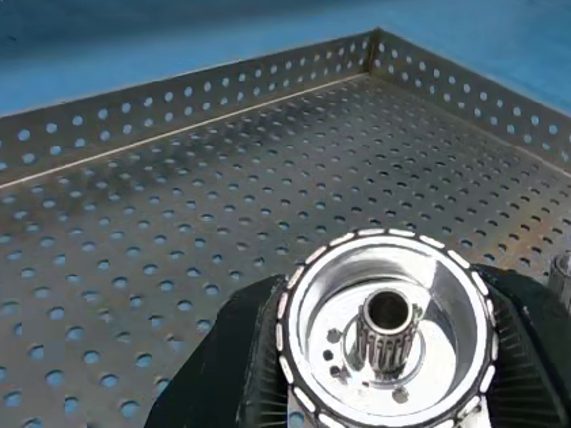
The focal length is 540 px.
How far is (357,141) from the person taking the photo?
390mm

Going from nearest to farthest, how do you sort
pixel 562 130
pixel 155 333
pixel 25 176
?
pixel 155 333 < pixel 25 176 < pixel 562 130

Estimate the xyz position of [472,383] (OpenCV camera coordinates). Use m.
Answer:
(0.029, 0.026, 0.080)

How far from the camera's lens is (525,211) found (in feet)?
1.138

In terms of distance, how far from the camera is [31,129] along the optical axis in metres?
0.294

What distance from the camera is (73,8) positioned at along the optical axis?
0.498 metres

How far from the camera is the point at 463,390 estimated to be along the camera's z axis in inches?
3.14

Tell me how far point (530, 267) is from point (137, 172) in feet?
0.771

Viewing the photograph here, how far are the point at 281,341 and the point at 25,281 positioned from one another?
0.199 metres

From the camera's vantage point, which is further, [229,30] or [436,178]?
[229,30]

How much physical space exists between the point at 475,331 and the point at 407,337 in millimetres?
11

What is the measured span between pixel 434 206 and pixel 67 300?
0.728 feet

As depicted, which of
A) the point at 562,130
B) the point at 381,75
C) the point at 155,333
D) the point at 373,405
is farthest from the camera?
the point at 381,75

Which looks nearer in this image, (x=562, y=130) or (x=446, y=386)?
(x=446, y=386)

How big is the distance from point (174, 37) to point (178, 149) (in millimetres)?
181

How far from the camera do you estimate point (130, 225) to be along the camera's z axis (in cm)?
28.4

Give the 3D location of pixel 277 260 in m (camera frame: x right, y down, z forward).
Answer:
(-0.004, 0.025, 0.281)

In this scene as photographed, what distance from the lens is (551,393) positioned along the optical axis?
65 millimetres

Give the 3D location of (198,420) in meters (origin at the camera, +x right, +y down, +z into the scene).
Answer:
(-0.011, 0.025, 0.066)

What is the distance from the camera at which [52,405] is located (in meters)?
0.205

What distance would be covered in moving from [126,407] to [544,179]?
0.322 metres

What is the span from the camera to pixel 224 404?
2.66 inches

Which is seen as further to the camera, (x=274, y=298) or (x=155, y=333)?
(x=155, y=333)
